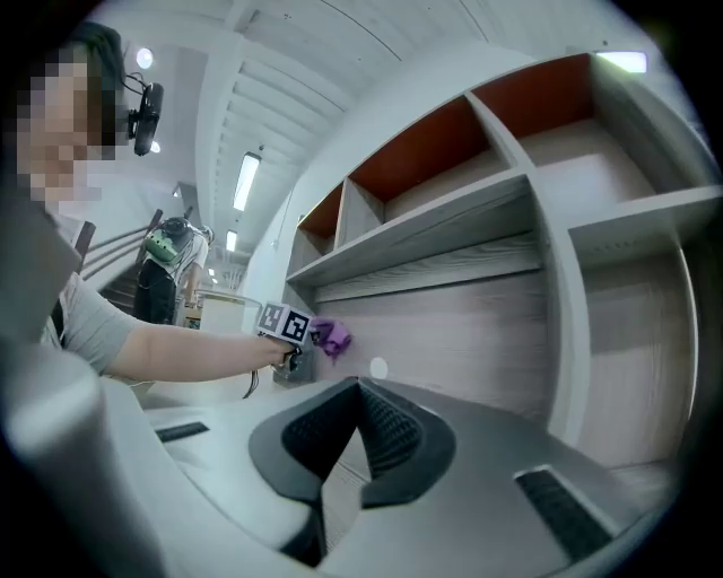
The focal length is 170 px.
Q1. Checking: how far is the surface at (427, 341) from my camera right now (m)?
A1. 0.272

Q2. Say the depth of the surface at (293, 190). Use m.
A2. 1.629

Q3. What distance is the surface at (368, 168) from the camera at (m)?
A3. 0.349

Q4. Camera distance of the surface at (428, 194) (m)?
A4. 0.347

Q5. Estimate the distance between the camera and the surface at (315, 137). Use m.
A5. 1.470

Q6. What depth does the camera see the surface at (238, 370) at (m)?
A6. 0.262

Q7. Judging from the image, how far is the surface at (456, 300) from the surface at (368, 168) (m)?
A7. 0.341

